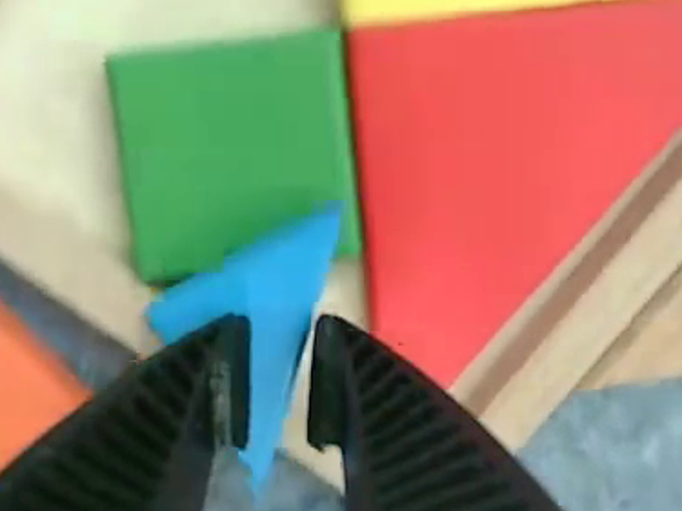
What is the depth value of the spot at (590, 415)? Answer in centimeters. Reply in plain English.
The spot at (590, 415) sits 14.9 cm from the camera.
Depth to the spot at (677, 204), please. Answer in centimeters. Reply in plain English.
The distance between the lens and the spot at (677, 204) is 13.0 cm.
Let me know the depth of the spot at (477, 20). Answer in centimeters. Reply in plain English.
The spot at (477, 20) is at a depth of 12.0 cm.
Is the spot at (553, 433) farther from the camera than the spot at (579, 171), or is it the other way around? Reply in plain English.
For the spot at (553, 433) versus the spot at (579, 171), the deeper object is the spot at (553, 433).
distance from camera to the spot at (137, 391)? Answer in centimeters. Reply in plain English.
Looking through the camera, the spot at (137, 391) is about 10.2 cm away.
